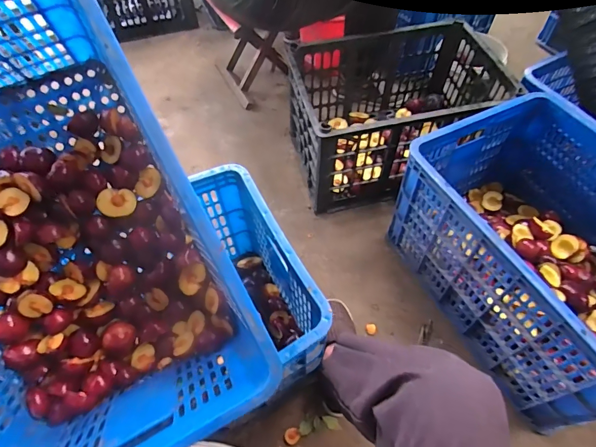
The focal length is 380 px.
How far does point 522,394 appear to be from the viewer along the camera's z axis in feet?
2.417

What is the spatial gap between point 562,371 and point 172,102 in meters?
1.254

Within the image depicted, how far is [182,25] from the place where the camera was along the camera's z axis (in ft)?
5.058

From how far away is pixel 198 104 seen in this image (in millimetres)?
1283

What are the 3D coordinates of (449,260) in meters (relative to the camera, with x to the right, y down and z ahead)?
(0.311, 0.076, 0.781)

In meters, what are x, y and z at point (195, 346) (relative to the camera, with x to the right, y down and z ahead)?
(-0.162, 0.195, 0.604)

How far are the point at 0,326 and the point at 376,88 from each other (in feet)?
3.428

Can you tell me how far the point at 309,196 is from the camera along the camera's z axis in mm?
1040

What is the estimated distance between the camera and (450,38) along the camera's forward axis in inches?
40.50

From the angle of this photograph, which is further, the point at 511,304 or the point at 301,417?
the point at 301,417

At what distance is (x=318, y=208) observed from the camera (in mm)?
988

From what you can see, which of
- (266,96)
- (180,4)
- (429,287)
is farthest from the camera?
(180,4)

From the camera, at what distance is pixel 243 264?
0.896 meters

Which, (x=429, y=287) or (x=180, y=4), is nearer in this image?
(x=429, y=287)

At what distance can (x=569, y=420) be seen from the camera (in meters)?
0.626

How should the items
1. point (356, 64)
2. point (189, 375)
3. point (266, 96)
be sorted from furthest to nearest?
point (266, 96) → point (356, 64) → point (189, 375)

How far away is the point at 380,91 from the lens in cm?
114.2

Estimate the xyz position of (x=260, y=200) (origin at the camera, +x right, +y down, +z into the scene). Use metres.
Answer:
(-0.065, -0.040, 0.667)

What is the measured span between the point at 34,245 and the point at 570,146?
1.033 metres

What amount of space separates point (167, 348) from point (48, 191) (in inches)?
12.10

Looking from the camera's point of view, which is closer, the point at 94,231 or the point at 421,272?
the point at 94,231

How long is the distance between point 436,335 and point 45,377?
745 millimetres

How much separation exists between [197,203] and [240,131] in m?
0.854
